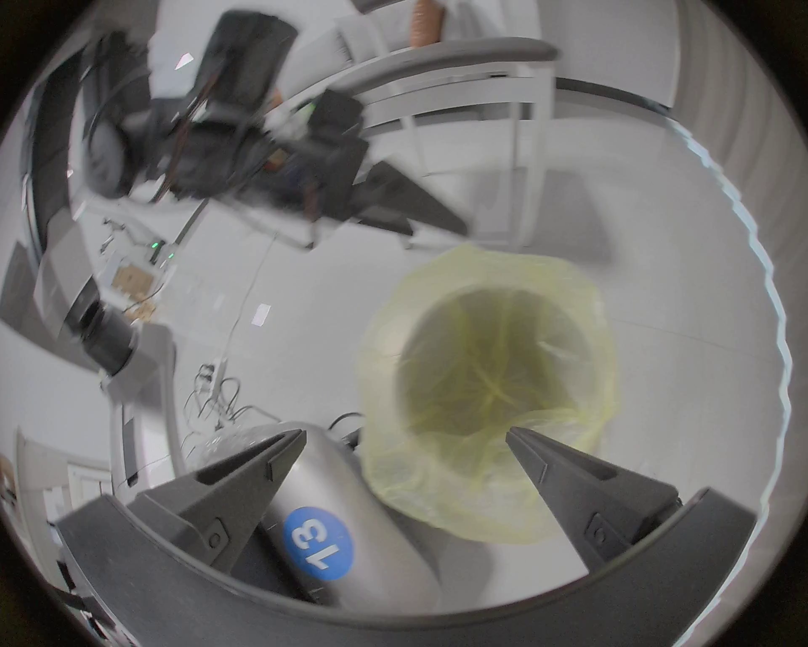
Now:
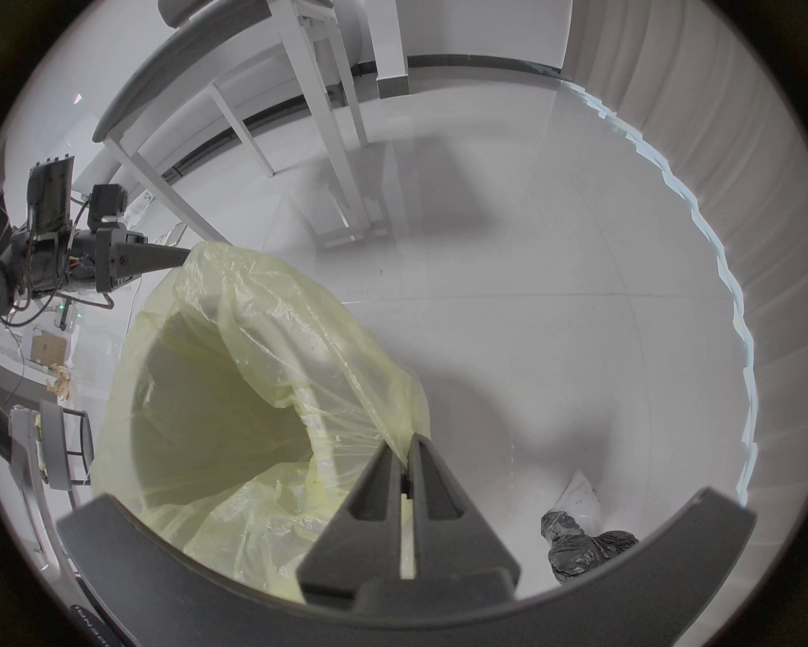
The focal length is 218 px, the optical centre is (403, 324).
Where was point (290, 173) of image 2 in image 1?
[444, 178]
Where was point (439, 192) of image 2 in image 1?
[579, 228]
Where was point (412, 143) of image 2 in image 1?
[553, 176]
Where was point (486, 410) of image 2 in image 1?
hidden
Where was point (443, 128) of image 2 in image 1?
[576, 166]
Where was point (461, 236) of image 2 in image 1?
[595, 269]
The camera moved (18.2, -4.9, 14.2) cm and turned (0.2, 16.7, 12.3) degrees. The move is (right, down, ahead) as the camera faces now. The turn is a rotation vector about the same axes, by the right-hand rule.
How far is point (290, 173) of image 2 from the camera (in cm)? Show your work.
Same point in image 1: (444, 178)
Lens distortion: too large to triangulate
Depth by eye: about 56.3 cm
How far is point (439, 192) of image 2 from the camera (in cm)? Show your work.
Same point in image 1: (579, 228)
Lens distortion: too large to triangulate
Depth by eye: about 44.0 cm
